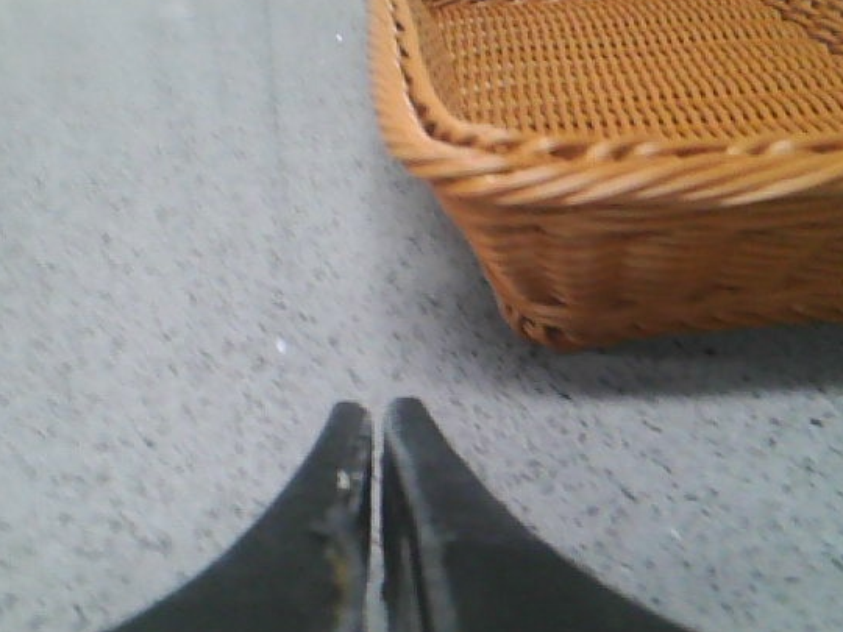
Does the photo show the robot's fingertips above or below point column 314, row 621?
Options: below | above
above
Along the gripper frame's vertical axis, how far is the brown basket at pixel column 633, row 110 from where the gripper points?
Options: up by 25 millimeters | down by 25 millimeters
up by 25 millimeters
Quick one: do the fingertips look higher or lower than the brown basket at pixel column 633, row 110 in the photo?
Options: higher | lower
lower
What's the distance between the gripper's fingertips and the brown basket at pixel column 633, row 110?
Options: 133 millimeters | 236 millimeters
236 millimeters
